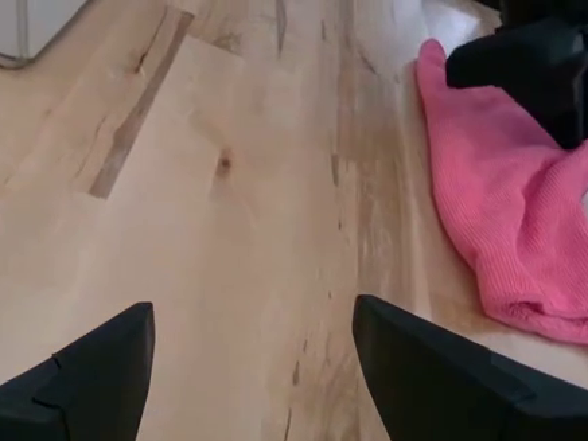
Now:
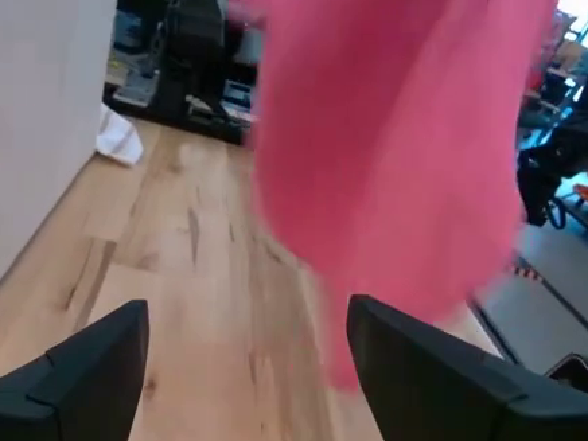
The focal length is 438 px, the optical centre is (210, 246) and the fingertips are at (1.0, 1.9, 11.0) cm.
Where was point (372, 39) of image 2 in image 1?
out of view
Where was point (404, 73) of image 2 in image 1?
out of view
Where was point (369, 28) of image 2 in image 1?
out of view
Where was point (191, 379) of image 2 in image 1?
[268, 167]
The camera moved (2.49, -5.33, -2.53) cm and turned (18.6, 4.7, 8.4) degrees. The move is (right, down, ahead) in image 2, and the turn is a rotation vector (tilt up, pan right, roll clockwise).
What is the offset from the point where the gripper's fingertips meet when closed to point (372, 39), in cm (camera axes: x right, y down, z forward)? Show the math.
In image 1: out of view, so can't triangulate
Estimated depth ~ 15.7 cm
Right of the camera = (x - centre x) * depth / focal length = (372 - 210) * 15.7 / 438 = 5.8 cm
Down from the camera = (y - centre y) * depth / focal length = (39 - 246) * 15.7 / 438 = -7.4 cm
Offset = (right, down, depth) - fingertips = (5.8, -7.4, 15.7) - (1.0, 1.9, 11.0) = (4.8, -9.3, 4.7) cm
Would closing now pinch that exact spot? no
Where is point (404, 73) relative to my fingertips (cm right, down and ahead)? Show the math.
In image 1: out of view, so can't triangulate
Estimated depth ~ 15.9 cm
Right of the camera = (x - centre x) * depth / focal length = (404 - 210) * 15.9 / 438 = 7.0 cm
Down from the camera = (y - centre y) * depth / focal length = (73 - 246) * 15.9 / 438 = -6.3 cm
Offset = (right, down, depth) - fingertips = (7.0, -6.3, 15.9) - (1.0, 1.9, 11.0) = (6.0, -8.2, 4.9) cm
Would closing now pinch that exact spot? no
